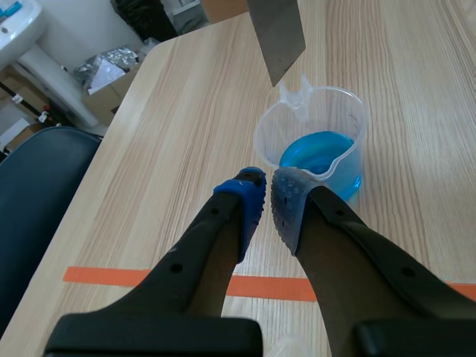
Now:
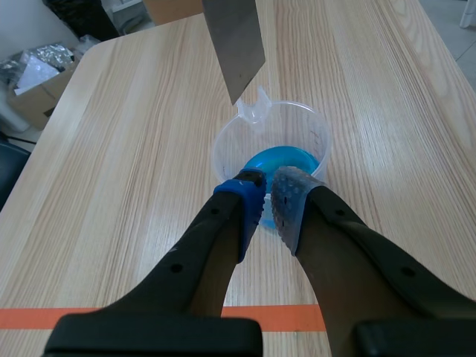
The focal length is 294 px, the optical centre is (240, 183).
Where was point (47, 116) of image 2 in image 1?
[113, 113]
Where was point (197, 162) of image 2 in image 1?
[243, 148]
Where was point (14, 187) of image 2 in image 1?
[88, 168]
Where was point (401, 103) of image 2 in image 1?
[453, 89]
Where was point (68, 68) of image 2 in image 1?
[132, 68]
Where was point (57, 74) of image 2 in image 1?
[123, 74]
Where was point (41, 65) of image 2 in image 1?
[110, 67]
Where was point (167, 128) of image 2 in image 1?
[218, 117]
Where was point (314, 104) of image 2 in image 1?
[360, 92]
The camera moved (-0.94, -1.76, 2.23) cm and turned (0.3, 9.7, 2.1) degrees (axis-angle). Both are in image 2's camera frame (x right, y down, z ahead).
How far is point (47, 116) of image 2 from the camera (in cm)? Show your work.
Same point in image 1: (113, 113)
Lens distortion: small
Without the rotation = (113, 113) rotated by (-0.3, -9.7, -2.1) degrees = (46, 114)
Parallax in y = 114 - 116 = -2 px, too small to triangulate
Estimated depth ≈ 189.7 cm
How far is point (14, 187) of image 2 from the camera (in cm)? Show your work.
Same point in image 1: (88, 168)
Lens distortion: small
Without the rotation = (88, 168) rotated by (-0.3, -9.7, -2.1) degrees = (18, 175)
Parallax in y = 175 - 187 = -12 px
Pixels from centre = 175 - 183 = -8 px
Depth = (focal length * move down - pixels from centre * move ahead) / parallax = (294 * (-1.76) - (-8) * 2.23) / (-12) = (-517.44 - (-17.84)) / (-12) = -499.6 / (-12) = 41.6 cm
